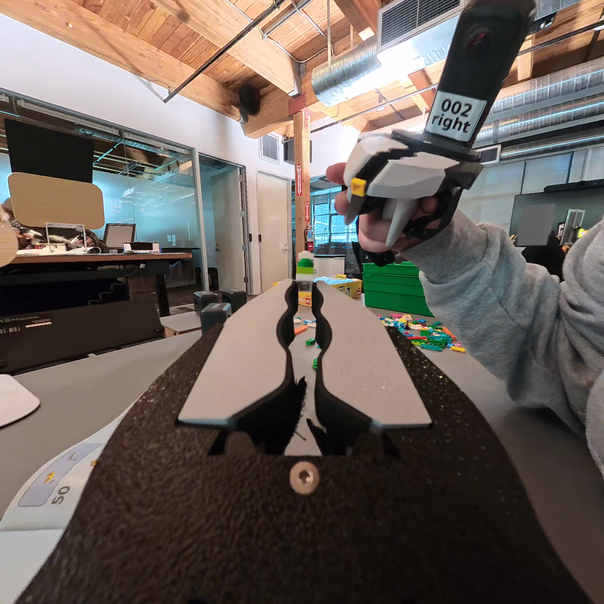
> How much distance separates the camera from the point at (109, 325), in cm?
52 centimetres
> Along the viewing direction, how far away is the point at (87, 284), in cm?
144 centimetres
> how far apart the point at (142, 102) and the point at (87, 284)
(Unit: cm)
325 centimetres
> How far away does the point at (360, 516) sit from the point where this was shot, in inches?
2 inches
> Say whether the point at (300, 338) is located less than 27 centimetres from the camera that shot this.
no
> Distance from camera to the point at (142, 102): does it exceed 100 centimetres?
yes
